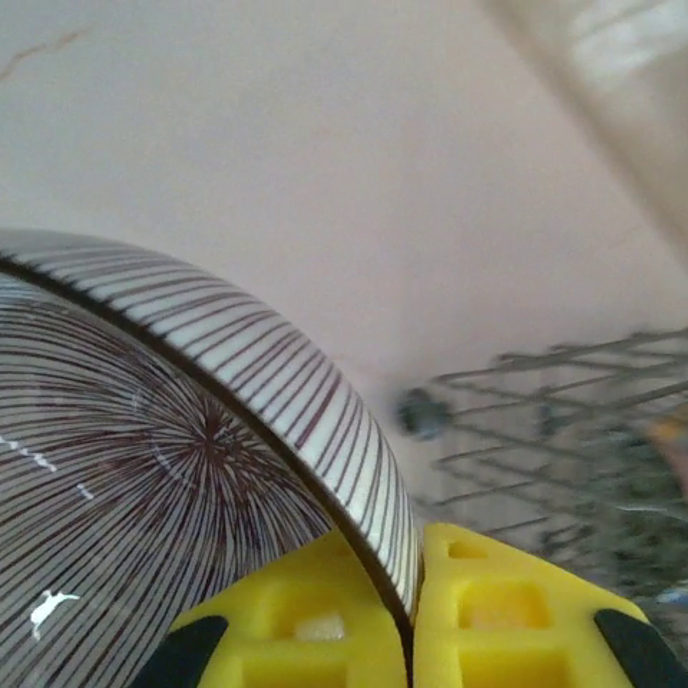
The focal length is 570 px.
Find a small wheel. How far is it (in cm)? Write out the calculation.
Pixel: (422, 414)
Opposite edges: (398, 402), (443, 428)
Size in the image = √((443 − 398)² + (428 − 402)²) = 52 px
Physical size ≈ 3.3 cm
Distance = focal length × physical size / size in the image = 570 × 3.3 / 52 = 36.2 cm
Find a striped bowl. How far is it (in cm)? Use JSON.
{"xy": [151, 437], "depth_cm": 13.4}
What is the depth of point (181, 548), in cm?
13.5
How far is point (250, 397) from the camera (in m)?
0.061
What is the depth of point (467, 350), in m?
0.421
